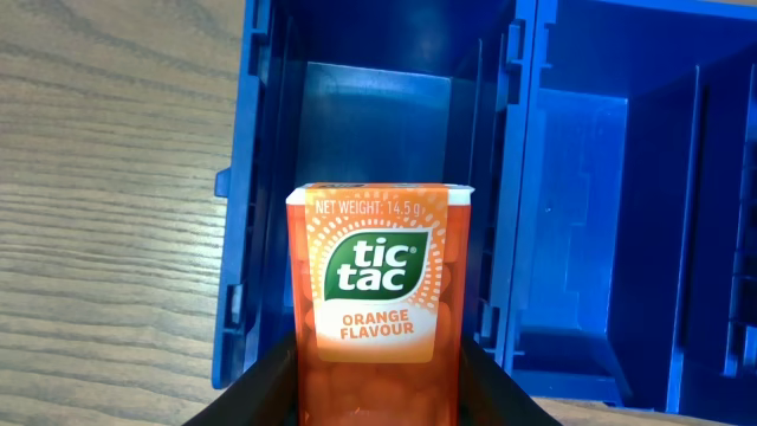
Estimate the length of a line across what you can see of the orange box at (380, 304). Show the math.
Actual span: about 3.5 cm
Edge pixels: (295, 304), (463, 304)
Span in the image = 463 - 295 = 168 px
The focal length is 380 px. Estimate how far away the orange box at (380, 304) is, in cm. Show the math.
Depth = focal length * actual span / span in the image = 380 * 3.5 / 168 = 7.9 cm
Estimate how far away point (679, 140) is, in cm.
17.4
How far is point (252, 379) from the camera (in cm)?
7.3
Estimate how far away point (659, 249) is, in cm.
18.0
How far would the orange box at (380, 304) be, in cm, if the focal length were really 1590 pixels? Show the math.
Depth = focal length * actual span / span in the image = 1590 * 3.5 / 168 = 33.1 cm
